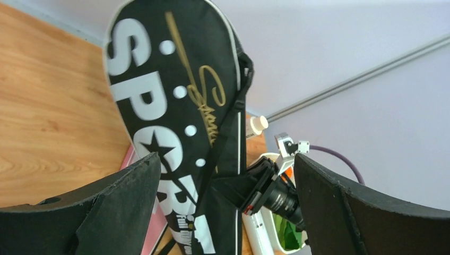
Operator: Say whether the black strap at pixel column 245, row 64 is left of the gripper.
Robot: No
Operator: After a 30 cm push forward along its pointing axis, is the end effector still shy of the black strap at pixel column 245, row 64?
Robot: No
